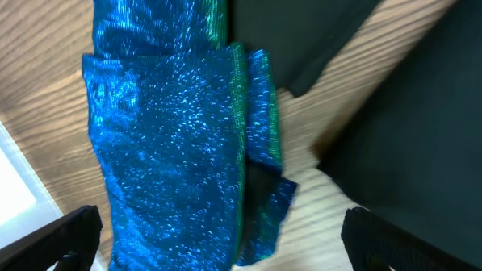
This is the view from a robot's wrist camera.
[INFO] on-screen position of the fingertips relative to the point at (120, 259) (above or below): Above
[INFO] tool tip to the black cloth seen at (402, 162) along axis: 9.9 cm
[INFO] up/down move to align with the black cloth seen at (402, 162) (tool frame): Down by 3.8 cm
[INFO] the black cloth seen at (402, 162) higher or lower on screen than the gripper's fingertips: Higher
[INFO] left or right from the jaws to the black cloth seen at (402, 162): Right
